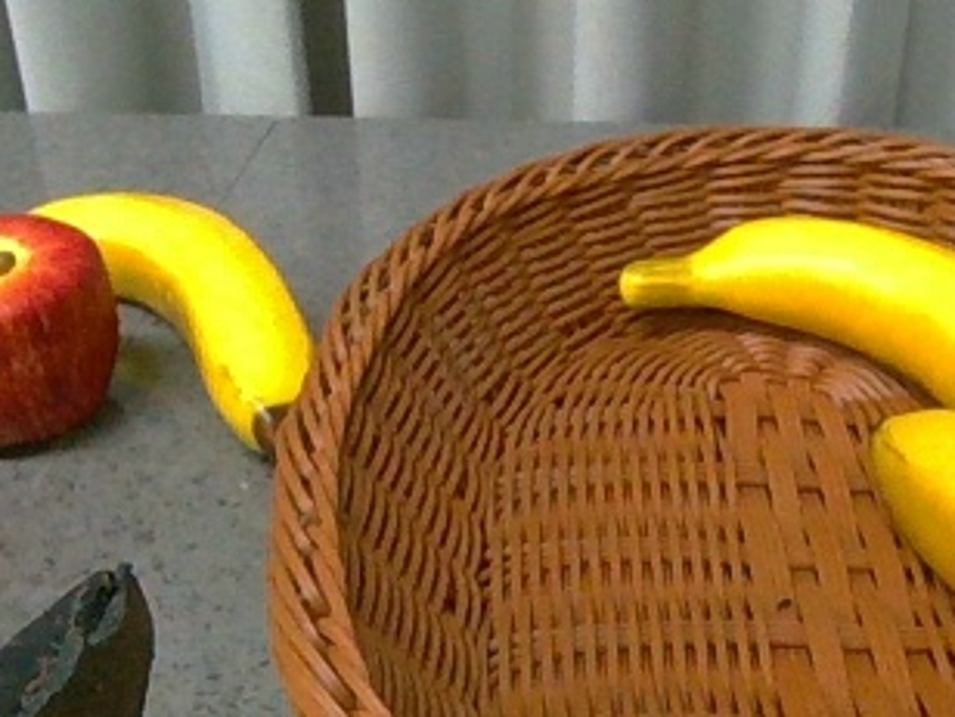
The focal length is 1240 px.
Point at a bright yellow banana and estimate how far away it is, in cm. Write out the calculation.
Pixel: (181, 256)
Opposite edges: (168, 320), (253, 243)
Size in pixels = √((253 - 168)² + (320 - 243)²) = 115 px
True size ≈ 3.8 cm
Depth = focal length × true size / size in pixels = 1240 × 3.8 / 115 = 41.0 cm
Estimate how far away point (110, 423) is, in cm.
39.6
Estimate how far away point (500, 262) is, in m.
0.392
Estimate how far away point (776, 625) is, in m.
0.305
